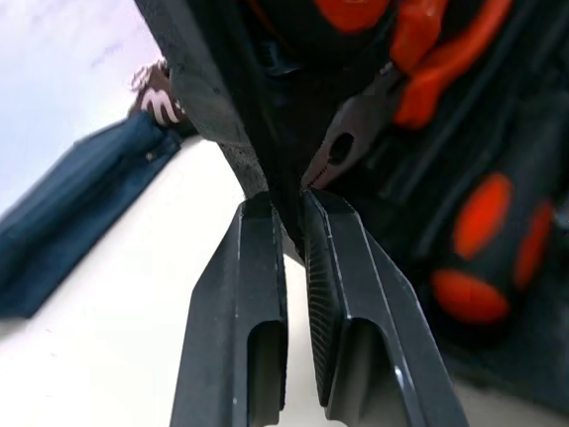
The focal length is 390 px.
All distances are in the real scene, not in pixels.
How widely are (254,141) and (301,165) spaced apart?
2.1 cm

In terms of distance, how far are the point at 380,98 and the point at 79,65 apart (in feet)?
1.821

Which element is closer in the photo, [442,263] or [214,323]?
[214,323]

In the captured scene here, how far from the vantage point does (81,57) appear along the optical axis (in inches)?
21.47

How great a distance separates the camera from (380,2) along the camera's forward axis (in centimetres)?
9.8

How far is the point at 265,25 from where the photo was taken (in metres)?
0.081

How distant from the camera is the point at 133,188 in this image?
1.653 feet

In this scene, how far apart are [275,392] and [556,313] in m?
0.089

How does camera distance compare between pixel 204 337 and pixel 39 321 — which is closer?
pixel 204 337

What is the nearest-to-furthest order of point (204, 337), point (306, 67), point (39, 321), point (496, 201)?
point (204, 337)
point (306, 67)
point (496, 201)
point (39, 321)

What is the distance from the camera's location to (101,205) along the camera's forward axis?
1.568 feet

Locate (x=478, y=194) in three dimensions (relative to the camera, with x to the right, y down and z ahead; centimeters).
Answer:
(6.4, -0.6, 12.9)

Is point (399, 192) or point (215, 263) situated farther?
point (399, 192)

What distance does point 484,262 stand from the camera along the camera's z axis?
115 millimetres

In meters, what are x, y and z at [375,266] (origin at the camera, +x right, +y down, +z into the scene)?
(0.016, 0.009, 0.067)

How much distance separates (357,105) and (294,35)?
35mm

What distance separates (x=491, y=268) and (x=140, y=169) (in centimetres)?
47.7

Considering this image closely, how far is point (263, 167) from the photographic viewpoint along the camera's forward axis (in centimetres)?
8.7

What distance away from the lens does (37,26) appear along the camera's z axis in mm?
530

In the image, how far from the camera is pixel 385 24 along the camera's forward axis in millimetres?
105

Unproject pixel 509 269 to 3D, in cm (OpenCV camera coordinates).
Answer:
(6.7, 1.7, 11.6)

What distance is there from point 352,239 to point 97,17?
0.640 meters

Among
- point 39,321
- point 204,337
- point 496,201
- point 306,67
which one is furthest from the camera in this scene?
point 39,321
